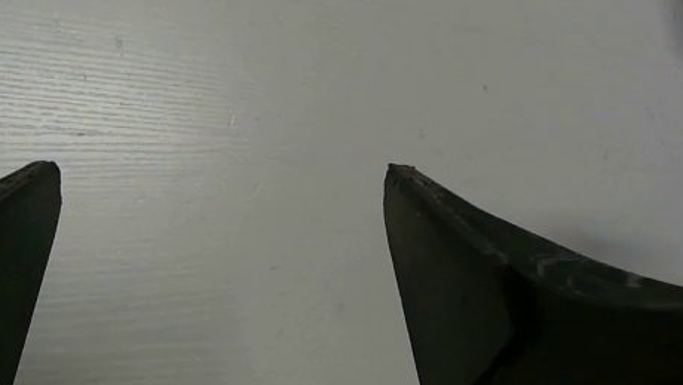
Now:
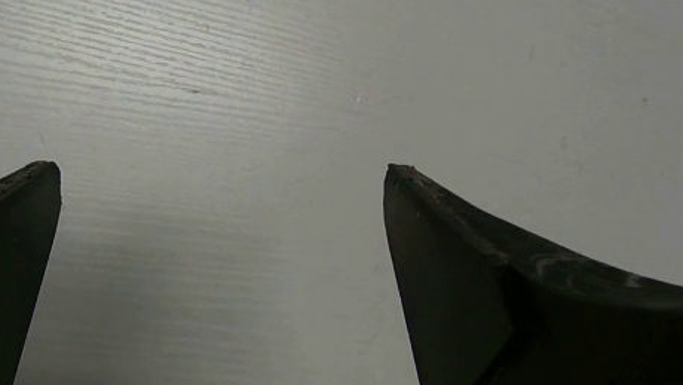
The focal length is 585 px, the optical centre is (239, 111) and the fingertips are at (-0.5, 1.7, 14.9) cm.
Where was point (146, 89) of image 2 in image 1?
[34, 139]
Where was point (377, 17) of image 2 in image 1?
[238, 47]
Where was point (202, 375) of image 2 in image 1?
out of view
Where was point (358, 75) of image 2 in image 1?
[229, 100]
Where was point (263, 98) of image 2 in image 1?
[145, 132]
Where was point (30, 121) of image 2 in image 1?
out of view
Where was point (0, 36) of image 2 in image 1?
out of view
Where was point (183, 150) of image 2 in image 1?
[77, 189]
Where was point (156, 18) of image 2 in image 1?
[36, 74]
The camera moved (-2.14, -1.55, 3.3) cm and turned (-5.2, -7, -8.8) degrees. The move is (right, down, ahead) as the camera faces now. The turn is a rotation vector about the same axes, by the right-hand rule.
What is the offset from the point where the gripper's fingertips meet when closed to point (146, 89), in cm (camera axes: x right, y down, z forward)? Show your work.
In image 1: (34, 139)
Lens distortion: small
Corrected for the turn = (34, 139) rotated by (5.2, 7, 8.8) degrees = (113, 61)
Parallax in x = 113 - 146 = -33 px
Pixels from centre = 113 - 239 = -126 px
Depth = (focal length * move right - pixels from centre * move ahead) / parallax = (585 * (-2.14) - (-126) * 3.3) / (-33) = (-1251.9 - (-415.8)) / (-33) = -836.1 / (-33) = 25.3 cm
Right of the camera = (x - centre x) * depth / focal length = (146 - 239) * 25.3 / 585 = -4.0 cm
Down from the camera = (y - centre y) * depth / focal length = (89 - 111) * 25.3 / 585 = -1.0 cm
Offset = (right, down, depth) - fingertips = (-4.0, -1.0, 25.3) - (-0.5, 1.7, 14.9) = (-3.5, -2.7, 10.4) cm
If I closed now, would that point be between the fingertips? no
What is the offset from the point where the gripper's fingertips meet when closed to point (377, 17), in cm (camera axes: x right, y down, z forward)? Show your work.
In image 1: (238, 47)
Lens distortion: small
Corrected for the turn = (238, 47) rotated by (5.2, 7, 8.8) degrees = (324, -2)
Parallax in x = 324 - 377 = -53 px
Pixels from centre = 324 - 239 = 85 px
Depth = (focal length * move right - pixels from centre * move ahead) / parallax = (585 * (-2.14) - 85 * 3.3) / (-53) = (-1251.9 - 280.5) / (-53) = -1532.4 / (-53) = 28.9 cm
Right of the camera = (x - centre x) * depth / focal length = (377 - 239) * 28.9 / 585 = 6.8 cm
Down from the camera = (y - centre y) * depth / focal length = (17 - 111) * 28.9 / 585 = -4.6 cm
Offset = (right, down, depth) - fingertips = (6.8, -4.6, 28.9) - (-0.5, 1.7, 14.9) = (7.3, -6.3, 14.0) cm
If I closed now, would that point be between the fingertips? no
